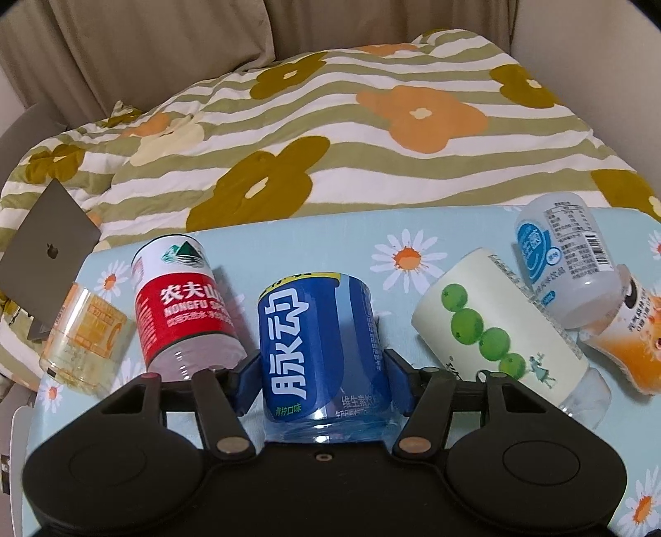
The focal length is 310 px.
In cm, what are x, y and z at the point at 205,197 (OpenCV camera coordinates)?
(-24.7, -18.7, 59.7)

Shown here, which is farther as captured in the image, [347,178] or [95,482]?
[347,178]

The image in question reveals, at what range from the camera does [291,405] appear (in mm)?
115

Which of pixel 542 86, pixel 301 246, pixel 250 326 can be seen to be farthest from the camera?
pixel 542 86

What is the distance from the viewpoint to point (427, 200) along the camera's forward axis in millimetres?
444

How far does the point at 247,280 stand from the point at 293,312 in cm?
10.6

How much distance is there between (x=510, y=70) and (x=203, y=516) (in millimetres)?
1036

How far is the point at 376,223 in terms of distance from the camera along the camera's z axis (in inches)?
9.07

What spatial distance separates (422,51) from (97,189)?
115.5 centimetres

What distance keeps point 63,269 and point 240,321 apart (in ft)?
1.951

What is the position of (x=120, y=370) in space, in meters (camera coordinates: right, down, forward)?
(-0.170, 0.070, 0.210)

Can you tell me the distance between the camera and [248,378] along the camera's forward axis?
0.384ft

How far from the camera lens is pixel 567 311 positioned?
0.130 metres

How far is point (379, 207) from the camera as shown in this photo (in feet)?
1.443

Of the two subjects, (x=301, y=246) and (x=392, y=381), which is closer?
(x=392, y=381)

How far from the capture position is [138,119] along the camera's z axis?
0.962 meters

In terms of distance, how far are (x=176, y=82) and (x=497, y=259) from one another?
1.409 m

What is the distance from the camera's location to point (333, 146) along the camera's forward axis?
514mm

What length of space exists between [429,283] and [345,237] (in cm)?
7.1

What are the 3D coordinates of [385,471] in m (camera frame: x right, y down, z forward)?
(0.013, 0.038, 0.054)

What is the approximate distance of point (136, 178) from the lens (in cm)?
67.5

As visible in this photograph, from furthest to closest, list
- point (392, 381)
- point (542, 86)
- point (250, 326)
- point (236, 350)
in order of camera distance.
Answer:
1. point (542, 86)
2. point (250, 326)
3. point (236, 350)
4. point (392, 381)

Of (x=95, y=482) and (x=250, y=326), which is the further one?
(x=250, y=326)
